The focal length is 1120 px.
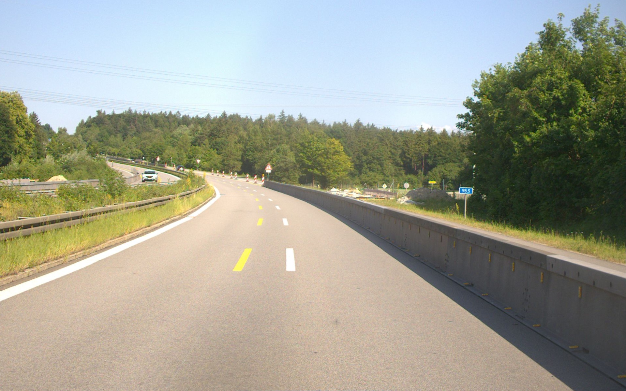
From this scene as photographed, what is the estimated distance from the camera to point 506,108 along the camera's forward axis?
58.1 metres

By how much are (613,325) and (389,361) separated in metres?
1.85

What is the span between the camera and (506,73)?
6379 centimetres

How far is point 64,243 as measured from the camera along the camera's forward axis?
64.7ft

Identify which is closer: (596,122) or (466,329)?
(466,329)

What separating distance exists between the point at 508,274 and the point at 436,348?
3.77m

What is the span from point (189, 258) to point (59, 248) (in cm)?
276

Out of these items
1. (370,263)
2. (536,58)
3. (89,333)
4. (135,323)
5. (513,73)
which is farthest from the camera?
(513,73)

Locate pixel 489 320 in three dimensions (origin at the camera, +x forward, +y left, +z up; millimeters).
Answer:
(11994, -1915, -1380)

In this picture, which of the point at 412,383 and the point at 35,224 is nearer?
the point at 412,383

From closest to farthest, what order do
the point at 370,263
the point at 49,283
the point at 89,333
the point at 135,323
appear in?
1. the point at 89,333
2. the point at 135,323
3. the point at 49,283
4. the point at 370,263

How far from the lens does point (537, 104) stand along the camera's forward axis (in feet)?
158

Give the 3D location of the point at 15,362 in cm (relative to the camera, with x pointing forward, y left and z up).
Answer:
(921, 243, -140)

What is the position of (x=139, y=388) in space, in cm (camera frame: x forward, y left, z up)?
(805, 124, -141)

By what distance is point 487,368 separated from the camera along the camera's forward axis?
355 inches

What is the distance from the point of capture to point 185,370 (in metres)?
8.83

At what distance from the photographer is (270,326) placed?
1137cm

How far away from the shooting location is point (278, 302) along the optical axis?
13.7 m

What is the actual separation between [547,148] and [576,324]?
37169 mm

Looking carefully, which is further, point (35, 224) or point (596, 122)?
point (596, 122)

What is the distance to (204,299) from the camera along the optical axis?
1399 centimetres

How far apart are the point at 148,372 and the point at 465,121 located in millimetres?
61759

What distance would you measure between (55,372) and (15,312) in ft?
13.1
